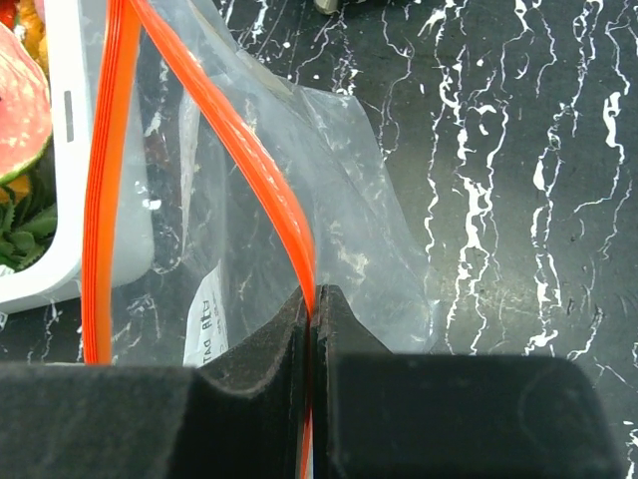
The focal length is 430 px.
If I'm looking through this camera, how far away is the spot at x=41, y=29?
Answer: Looking through the camera, the spot at x=41, y=29 is about 44.0 cm away.
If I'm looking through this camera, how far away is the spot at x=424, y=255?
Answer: Looking through the camera, the spot at x=424, y=255 is about 37.1 cm away.
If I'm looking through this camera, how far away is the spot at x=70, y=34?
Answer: Looking through the camera, the spot at x=70, y=34 is about 29.3 cm away.
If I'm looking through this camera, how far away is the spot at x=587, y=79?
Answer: Looking through the camera, the spot at x=587, y=79 is about 37.9 cm away.
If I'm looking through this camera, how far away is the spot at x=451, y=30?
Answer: Looking through the camera, the spot at x=451, y=30 is about 41.0 cm away.
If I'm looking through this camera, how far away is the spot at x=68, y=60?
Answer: Looking through the camera, the spot at x=68, y=60 is about 28.9 cm away.
